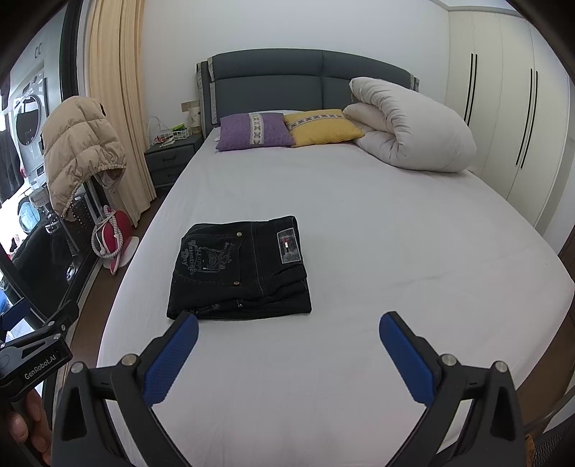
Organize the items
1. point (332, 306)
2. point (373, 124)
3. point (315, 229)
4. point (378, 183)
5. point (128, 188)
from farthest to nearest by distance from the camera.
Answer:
1. point (128, 188)
2. point (373, 124)
3. point (378, 183)
4. point (315, 229)
5. point (332, 306)

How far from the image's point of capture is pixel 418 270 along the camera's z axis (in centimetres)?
44.4

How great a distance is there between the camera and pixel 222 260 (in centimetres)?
40.8

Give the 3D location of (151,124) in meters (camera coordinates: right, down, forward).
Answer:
(-1.428, -1.282, 1.722)

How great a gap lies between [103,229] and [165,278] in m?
1.139

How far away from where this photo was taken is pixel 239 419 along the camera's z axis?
0.769 ft

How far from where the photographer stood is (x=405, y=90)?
82.1 centimetres

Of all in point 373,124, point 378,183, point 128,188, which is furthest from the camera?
point 128,188

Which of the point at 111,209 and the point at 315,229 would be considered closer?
the point at 315,229

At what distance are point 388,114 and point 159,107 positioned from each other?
211.1 centimetres

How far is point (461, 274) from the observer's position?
42.5 centimetres

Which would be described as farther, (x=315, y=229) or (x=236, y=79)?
(x=236, y=79)

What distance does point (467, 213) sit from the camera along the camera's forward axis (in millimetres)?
650

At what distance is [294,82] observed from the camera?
1617mm

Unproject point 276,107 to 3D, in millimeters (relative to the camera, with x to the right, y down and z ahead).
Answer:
(-116, -1286, 1744)

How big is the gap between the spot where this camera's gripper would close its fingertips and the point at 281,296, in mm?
243

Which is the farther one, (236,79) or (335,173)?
(236,79)

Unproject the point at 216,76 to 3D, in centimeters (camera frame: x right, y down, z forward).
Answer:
(-65.0, -154.4, 148.4)

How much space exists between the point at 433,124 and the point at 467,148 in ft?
0.960

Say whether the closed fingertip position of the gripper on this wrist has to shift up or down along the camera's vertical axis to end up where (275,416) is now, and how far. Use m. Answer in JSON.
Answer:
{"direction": "down", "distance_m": 0.193}

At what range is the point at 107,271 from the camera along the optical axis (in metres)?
1.206

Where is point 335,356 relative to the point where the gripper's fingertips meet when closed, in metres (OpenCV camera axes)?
(0.071, 0.131, 0.183)

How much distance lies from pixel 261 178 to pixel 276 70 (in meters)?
1.520

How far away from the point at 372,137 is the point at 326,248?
0.903m

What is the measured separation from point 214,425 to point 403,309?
0.374m

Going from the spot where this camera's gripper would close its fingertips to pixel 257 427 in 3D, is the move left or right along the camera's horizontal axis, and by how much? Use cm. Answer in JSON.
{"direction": "left", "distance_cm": 4.4}

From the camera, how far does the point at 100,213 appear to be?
1.090 metres
